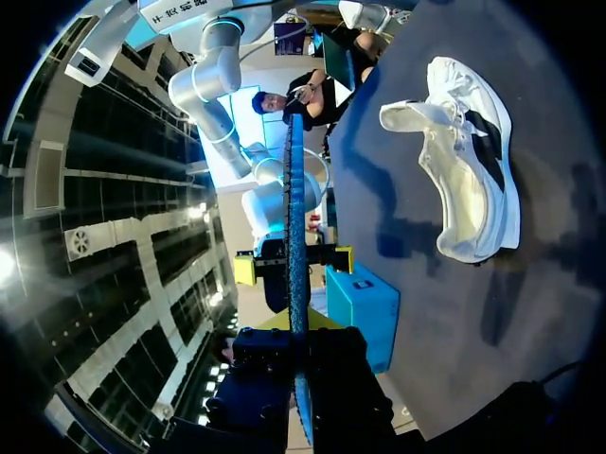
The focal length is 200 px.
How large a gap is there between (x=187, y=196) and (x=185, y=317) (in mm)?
3285

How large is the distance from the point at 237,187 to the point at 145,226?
2.837m

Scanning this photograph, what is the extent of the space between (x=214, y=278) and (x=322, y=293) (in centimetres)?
505.9

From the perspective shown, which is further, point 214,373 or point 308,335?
point 214,373

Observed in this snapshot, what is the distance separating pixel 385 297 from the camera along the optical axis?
1.552 ft

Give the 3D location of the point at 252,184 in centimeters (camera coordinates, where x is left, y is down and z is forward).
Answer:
(58.7, -55.8, 230.9)

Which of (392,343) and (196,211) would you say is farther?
(196,211)

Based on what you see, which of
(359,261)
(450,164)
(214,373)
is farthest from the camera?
(214,373)

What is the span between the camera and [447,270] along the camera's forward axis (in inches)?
11.45

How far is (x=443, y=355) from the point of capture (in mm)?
267

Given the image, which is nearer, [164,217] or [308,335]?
[308,335]

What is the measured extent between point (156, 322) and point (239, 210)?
3.341 metres

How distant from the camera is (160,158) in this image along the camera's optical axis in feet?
12.233

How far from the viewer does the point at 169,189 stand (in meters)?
4.195

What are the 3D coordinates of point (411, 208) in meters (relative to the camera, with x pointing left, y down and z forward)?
(-0.248, -0.052, 0.401)

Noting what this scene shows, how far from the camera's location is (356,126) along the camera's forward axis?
25.23 inches

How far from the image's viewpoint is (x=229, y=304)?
5.925 meters

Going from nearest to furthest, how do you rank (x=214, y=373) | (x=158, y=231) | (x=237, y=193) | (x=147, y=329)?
(x=237, y=193), (x=147, y=329), (x=158, y=231), (x=214, y=373)

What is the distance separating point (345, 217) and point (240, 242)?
74.93 inches

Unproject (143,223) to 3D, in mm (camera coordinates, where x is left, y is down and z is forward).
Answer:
(3376, -166, 3308)

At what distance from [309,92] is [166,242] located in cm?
448.4

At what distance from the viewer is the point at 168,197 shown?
162.23 inches

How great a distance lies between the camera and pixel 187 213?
489.4 centimetres
